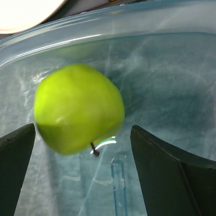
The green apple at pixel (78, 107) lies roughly 2.8 centimeters from the fingertips.
